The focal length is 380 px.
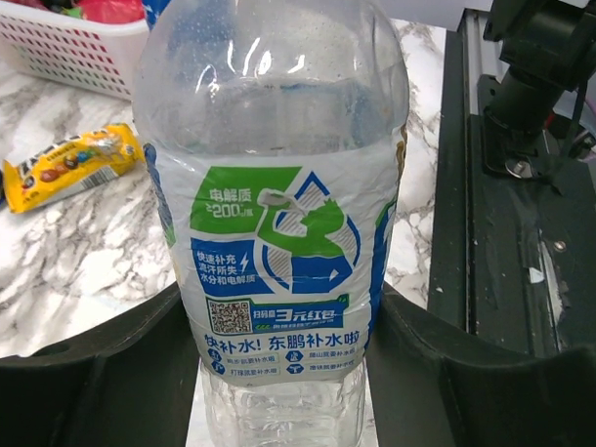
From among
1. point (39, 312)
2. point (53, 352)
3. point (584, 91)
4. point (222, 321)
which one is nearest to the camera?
point (53, 352)

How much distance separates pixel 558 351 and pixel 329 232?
0.291m

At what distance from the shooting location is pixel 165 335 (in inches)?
3.96

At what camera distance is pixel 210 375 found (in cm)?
11.3

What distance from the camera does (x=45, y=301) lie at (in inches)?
11.13

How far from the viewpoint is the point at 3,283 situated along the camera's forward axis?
29.0cm

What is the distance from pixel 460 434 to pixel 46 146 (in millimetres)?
447

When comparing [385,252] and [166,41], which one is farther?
[385,252]

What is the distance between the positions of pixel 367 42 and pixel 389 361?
0.256 feet

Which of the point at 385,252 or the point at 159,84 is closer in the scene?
the point at 159,84

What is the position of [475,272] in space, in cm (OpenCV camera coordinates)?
(15.3, 4.3, 32.7)

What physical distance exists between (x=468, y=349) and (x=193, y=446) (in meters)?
0.215

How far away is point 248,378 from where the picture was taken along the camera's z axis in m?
0.107

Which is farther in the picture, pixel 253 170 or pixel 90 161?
pixel 90 161

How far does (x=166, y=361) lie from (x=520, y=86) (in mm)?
442

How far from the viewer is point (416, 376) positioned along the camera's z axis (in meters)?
0.078

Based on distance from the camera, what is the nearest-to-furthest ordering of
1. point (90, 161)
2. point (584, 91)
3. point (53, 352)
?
point (53, 352), point (90, 161), point (584, 91)

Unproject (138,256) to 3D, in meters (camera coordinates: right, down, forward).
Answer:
(-0.131, 0.027, 0.313)

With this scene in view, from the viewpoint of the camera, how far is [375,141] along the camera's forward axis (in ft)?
0.257

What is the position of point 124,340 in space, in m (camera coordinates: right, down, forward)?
(-0.037, 0.025, 0.082)

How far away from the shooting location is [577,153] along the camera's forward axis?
0.430 meters

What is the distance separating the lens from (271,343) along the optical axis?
98mm

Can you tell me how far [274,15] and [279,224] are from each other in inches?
1.60
